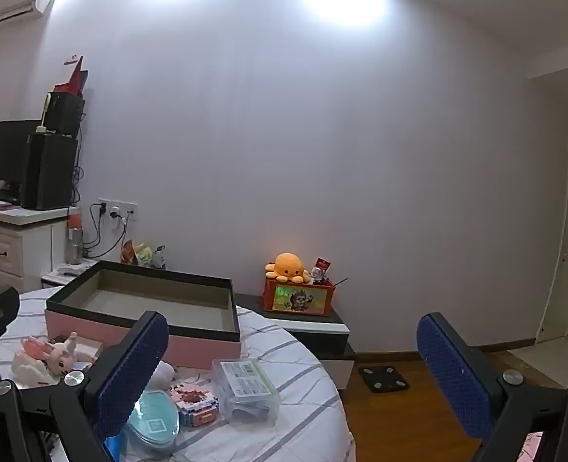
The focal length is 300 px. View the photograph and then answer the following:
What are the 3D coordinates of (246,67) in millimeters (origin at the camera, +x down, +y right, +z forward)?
(-878, -208, 1424)

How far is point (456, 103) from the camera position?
1622mm

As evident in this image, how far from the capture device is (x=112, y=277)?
523 mm

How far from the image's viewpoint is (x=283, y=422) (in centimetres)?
27.5

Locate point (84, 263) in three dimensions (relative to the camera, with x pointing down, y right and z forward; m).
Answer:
(0.167, -1.036, 1.298)

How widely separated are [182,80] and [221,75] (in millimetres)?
213

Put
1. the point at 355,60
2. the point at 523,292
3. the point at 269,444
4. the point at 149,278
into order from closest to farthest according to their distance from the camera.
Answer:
the point at 269,444
the point at 149,278
the point at 355,60
the point at 523,292

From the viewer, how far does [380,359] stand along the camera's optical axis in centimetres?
174.5

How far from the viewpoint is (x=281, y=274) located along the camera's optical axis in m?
1.392

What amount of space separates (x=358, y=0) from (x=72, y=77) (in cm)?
173.4

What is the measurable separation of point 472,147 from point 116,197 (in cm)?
222.4

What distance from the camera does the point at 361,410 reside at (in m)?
1.231

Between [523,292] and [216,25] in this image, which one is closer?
[216,25]

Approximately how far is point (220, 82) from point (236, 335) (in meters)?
1.424

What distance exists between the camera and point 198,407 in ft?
0.829

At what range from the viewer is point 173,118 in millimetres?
1407

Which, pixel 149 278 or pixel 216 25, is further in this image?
pixel 216 25

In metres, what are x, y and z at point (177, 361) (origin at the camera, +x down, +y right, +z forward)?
(0.170, -0.139, 0.345)

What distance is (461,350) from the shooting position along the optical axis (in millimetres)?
77

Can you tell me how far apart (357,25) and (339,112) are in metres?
0.626

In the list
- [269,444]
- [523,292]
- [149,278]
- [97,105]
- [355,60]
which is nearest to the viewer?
[269,444]

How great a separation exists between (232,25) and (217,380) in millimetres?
1718

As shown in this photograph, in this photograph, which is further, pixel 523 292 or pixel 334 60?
pixel 523 292
